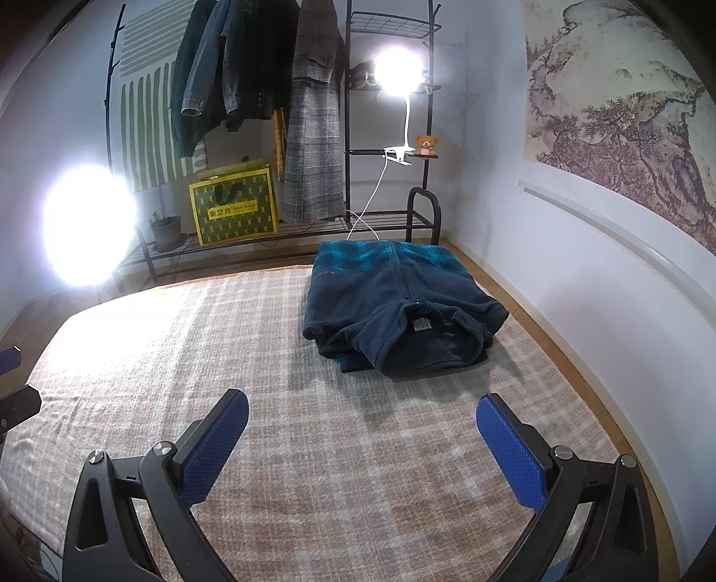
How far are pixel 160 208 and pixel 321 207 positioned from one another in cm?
74.6

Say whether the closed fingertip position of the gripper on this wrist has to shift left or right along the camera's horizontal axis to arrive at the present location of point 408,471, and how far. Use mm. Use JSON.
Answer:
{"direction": "right", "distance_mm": 50}

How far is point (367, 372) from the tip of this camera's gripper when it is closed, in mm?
246

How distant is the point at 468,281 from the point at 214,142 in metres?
1.115

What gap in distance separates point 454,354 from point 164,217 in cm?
123.5

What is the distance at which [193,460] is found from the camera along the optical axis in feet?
0.206

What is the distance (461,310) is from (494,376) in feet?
0.372

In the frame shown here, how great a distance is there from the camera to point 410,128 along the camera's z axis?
3.868ft

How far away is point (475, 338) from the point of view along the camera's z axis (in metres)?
0.368

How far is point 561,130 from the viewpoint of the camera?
598 mm

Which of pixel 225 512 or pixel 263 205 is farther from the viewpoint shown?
pixel 263 205

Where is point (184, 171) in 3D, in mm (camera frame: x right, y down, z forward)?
(-694, -544, 815)

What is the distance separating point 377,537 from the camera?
0.631 feet

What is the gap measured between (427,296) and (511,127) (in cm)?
102.1

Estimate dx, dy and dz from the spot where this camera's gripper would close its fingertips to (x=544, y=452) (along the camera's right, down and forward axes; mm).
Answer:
(57, 8, -66)

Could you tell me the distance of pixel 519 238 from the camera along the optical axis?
40.43 inches

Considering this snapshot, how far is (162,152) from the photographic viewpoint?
0.732 metres

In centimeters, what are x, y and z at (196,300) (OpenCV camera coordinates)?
(-34.3, -2.0, 50.3)

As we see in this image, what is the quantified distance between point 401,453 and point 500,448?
21.7 centimetres

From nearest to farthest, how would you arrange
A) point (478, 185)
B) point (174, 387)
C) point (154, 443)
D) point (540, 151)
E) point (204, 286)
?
point (154, 443), point (174, 387), point (204, 286), point (540, 151), point (478, 185)

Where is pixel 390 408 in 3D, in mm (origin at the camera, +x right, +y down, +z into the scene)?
(37, 122, 323)

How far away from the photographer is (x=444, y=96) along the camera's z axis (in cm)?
111.9

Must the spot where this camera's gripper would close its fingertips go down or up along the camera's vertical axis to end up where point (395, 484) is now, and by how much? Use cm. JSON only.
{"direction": "down", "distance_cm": 14.4}

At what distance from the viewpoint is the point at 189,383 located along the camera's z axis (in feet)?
1.087

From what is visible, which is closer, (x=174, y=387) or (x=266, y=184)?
(x=174, y=387)

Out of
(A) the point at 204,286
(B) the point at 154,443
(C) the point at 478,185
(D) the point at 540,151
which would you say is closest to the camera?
(B) the point at 154,443

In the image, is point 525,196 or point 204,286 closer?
point 204,286
